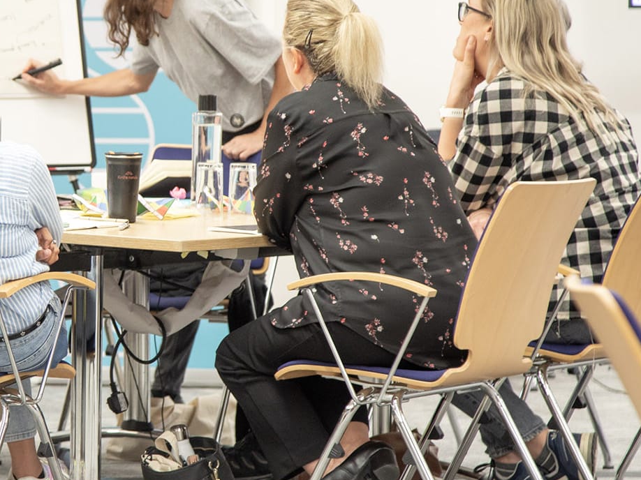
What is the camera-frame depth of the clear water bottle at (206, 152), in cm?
706.2
